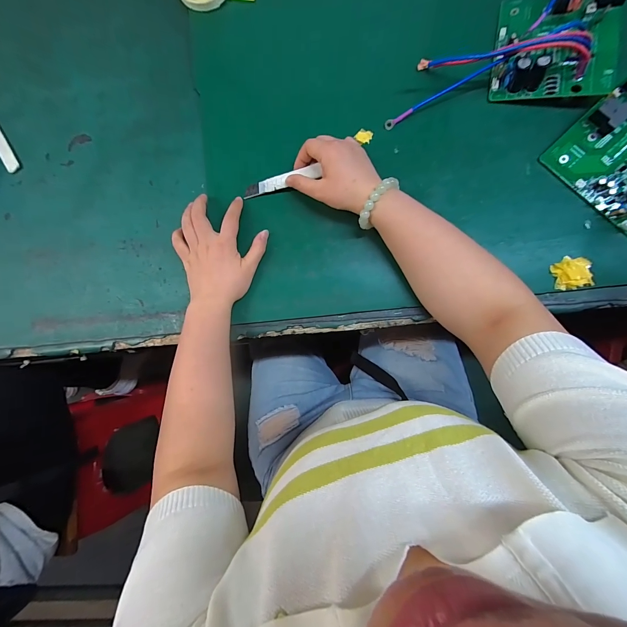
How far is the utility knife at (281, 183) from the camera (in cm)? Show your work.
Opposite edges: (244, 194), (322, 170)
Real span parallel to the image plane ≈ 11.4 cm
Apparent span = √((322 - 244)² + (194 - 170)²) = 82 px
Focal length ≈ 300 px
Depth = focal length × real span / apparent span = 300 × 11.4 / 82 = 41.7 cm
